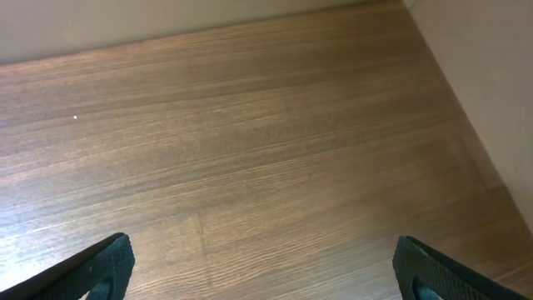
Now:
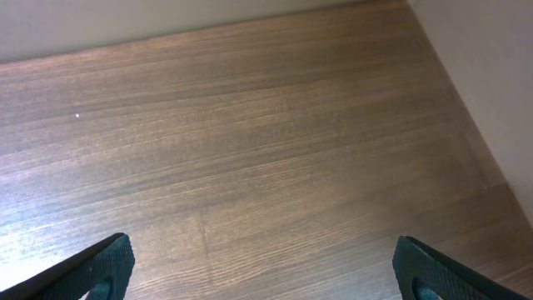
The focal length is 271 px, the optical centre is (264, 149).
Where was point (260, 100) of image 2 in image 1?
[258, 102]
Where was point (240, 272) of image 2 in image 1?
[238, 273]
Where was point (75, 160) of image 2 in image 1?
[73, 162]
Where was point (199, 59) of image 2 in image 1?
[197, 61]
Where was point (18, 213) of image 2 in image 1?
[15, 216]
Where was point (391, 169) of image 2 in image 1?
[389, 170]
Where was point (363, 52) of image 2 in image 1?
[360, 54]
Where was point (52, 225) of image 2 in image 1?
[49, 227]
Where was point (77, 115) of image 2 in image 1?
[74, 117]
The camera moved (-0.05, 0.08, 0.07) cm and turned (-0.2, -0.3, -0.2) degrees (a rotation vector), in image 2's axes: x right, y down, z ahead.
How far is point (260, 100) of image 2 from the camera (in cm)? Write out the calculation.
Match in image 1: (258, 102)
Lens distortion: small
With the camera's turn undone = (258, 102) rotated by (0.2, 0.3, 0.2) degrees = (260, 101)
Disparity in y = 101 − 100 = 1 px, too small to triangulate
Depth by eye ≈ 42.5 cm
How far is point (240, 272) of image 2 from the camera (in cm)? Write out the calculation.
Match in image 1: (238, 273)
Lens distortion: small
With the camera's turn undone = (238, 273) rotated by (0.2, 0.3, 0.2) degrees = (239, 272)
Disparity in x = 239 − 240 = -1 px, too small to triangulate
Depth by eye ≈ 34.8 cm
